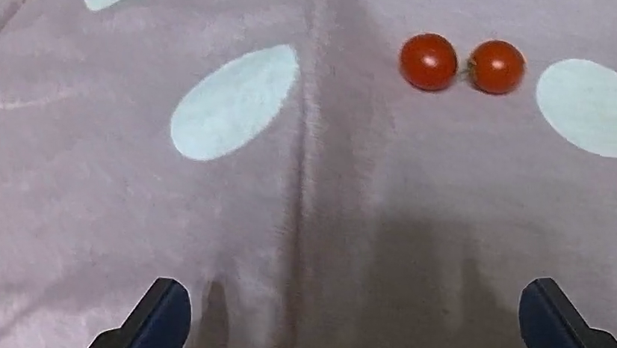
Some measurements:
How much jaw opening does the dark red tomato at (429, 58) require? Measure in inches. Approximately 1.1 inches.
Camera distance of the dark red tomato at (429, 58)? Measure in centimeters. Approximately 22.1 centimeters.
